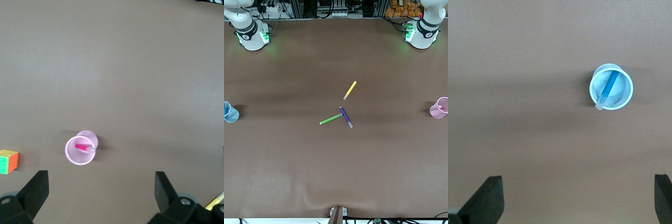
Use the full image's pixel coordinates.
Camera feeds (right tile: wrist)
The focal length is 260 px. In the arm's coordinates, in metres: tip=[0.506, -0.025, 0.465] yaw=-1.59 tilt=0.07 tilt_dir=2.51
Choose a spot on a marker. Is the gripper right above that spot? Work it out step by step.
Marker: at (608, 88)
Where the gripper would land: (596, 78)
Error right in the picture ≈ 0.027 m
Error up in the picture ≈ -0.019 m
Picture right, in the arm's axes = (cos(yaw), sin(yaw)) = (cos(-1.59), sin(-1.59)) = (-0.019, -1.000)
Picture up, in the arm's axes = (-sin(yaw), cos(yaw)) = (1.000, -0.019)
Move = error right · picture right + error up · picture up = 0.027 · (-0.019, -1.000) + (-0.019) · (1.000, -0.019) = (-0.020, -0.027) m
Target = tip + move = (0.506, -0.025) + (-0.020, -0.027) = (0.486, -0.052) m
Length of the move = √((-0.020)² + (-0.027)²) = 0.034 m
Lined up (within 0.02 m)? 0.034 ≥ 0.02, so no
